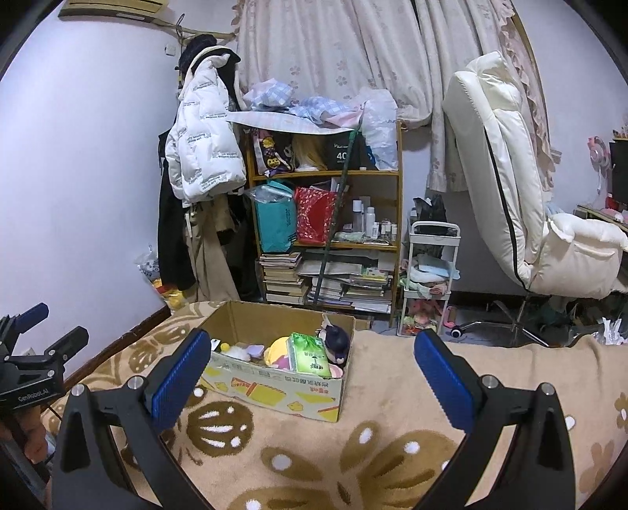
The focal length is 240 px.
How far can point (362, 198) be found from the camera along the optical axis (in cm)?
112.4

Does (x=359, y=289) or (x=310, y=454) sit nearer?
(x=310, y=454)

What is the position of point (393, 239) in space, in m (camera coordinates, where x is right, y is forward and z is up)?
(0.361, 1.045, 0.094)

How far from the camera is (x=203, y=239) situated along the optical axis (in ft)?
3.674

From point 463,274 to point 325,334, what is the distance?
119.1cm

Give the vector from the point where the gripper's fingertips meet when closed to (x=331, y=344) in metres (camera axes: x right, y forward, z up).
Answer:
(0.026, 0.205, -0.085)

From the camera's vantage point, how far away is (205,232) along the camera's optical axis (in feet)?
3.658

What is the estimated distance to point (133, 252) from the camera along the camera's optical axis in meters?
1.038

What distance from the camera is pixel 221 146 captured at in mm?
810

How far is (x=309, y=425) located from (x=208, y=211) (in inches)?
41.98

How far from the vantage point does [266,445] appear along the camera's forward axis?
26.8 cm

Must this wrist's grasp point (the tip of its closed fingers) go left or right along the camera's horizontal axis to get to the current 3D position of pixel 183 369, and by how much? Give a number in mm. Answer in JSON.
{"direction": "left", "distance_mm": 51}

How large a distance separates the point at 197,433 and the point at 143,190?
1.251 metres

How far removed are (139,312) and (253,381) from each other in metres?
1.214

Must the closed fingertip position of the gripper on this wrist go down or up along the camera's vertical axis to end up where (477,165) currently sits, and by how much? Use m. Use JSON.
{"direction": "up", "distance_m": 0.358}

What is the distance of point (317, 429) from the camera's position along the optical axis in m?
0.296

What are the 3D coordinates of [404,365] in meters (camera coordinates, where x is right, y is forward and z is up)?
(0.175, 0.409, -0.200)

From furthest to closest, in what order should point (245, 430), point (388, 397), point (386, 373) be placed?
point (386, 373), point (388, 397), point (245, 430)

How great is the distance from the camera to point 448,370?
7.2cm

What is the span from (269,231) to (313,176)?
1.050 ft

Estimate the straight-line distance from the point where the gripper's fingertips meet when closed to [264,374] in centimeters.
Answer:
20.5

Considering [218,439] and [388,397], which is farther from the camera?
[388,397]

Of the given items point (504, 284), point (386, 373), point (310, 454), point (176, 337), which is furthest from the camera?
point (504, 284)

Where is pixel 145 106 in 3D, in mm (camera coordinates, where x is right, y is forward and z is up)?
(-950, 917, 878)

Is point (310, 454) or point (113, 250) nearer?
point (310, 454)

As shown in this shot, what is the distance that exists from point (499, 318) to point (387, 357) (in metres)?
1.044

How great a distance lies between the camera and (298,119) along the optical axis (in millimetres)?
929
